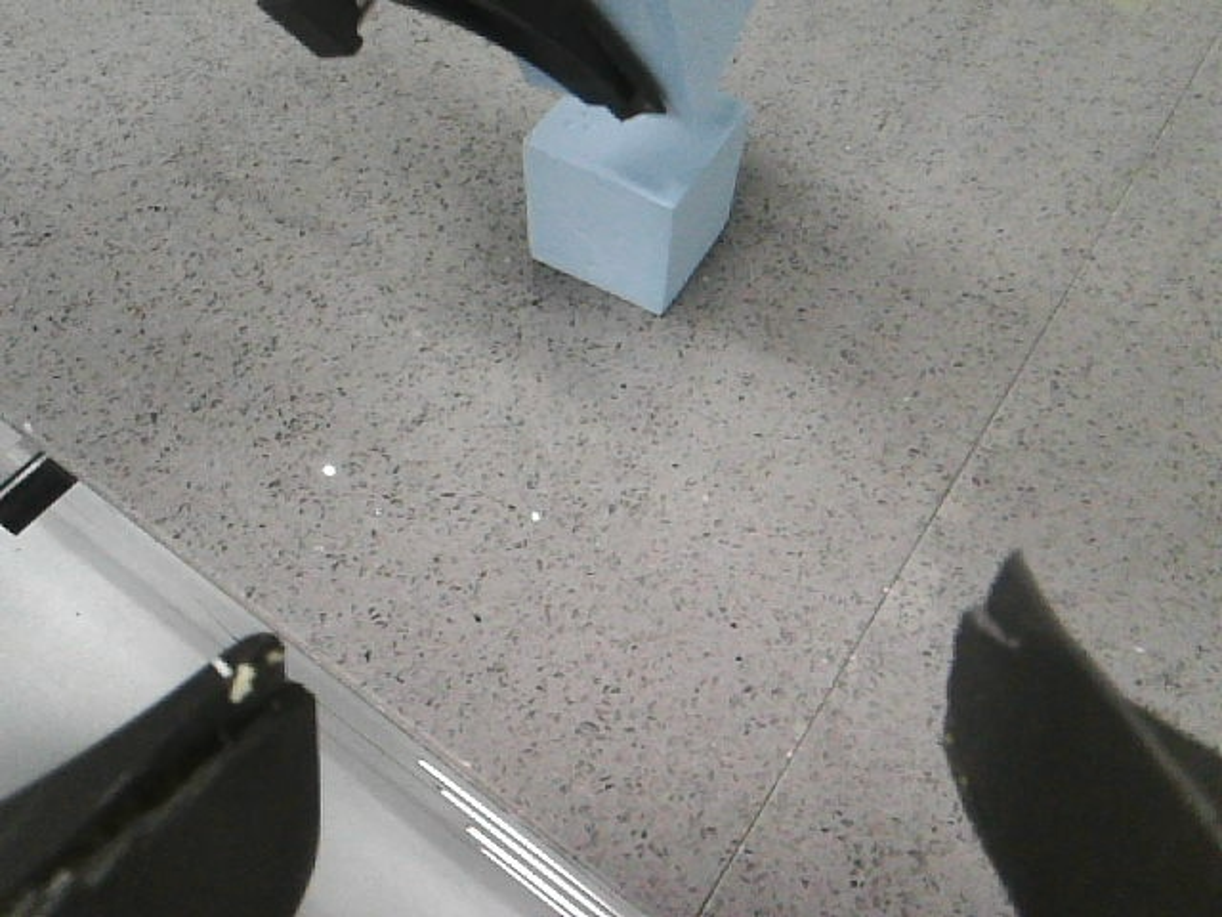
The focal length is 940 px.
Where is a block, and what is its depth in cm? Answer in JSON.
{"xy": [631, 199], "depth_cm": 32.0}
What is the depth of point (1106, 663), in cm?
29.5
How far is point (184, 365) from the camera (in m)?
0.35
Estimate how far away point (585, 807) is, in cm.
27.1
